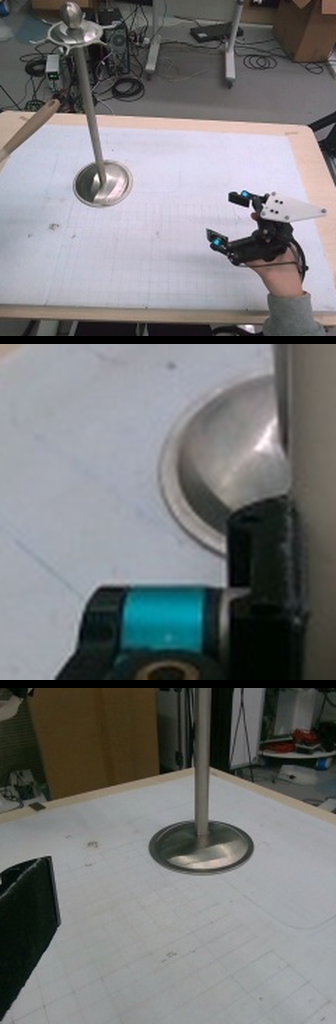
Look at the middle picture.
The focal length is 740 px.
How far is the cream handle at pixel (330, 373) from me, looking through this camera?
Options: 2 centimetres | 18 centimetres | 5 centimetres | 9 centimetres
9 centimetres
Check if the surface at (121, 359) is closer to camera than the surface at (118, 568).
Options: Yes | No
No
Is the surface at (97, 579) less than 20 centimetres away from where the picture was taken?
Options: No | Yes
No
